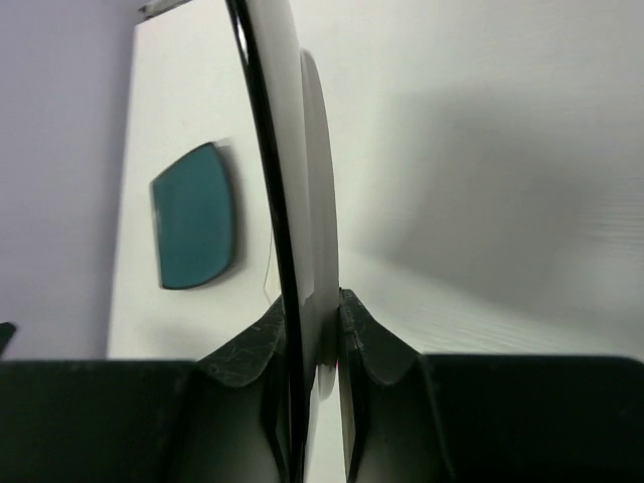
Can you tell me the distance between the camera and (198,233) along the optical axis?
528mm

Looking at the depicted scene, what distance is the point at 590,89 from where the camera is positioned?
275 millimetres

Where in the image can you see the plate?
[312,181]

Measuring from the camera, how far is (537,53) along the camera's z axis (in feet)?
0.975

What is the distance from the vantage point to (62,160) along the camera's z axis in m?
0.689

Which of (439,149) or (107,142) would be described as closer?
(439,149)

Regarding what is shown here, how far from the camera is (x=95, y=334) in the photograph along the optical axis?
2.523 ft

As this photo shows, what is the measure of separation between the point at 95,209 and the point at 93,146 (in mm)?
117

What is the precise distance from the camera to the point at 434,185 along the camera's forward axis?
0.346 m

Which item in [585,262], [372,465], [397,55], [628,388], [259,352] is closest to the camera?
[628,388]

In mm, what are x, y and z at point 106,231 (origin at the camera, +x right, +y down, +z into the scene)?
(-410, -15, 761)

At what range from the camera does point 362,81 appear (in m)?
0.397

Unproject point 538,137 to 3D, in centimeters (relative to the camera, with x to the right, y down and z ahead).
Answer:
(16.5, -7.7, 29.4)

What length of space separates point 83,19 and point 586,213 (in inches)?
31.96

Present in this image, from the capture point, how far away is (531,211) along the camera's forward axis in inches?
11.65

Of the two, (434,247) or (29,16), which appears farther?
(29,16)

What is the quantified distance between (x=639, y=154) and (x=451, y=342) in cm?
18.8

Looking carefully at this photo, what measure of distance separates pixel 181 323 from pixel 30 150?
39.3cm
